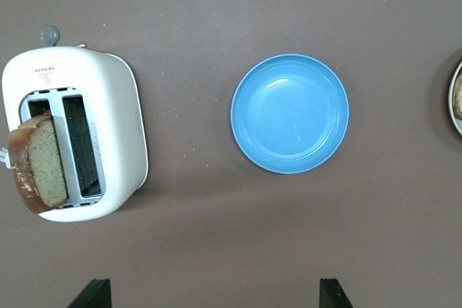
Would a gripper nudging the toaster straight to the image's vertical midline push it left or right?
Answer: right
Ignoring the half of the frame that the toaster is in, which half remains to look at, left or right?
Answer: right
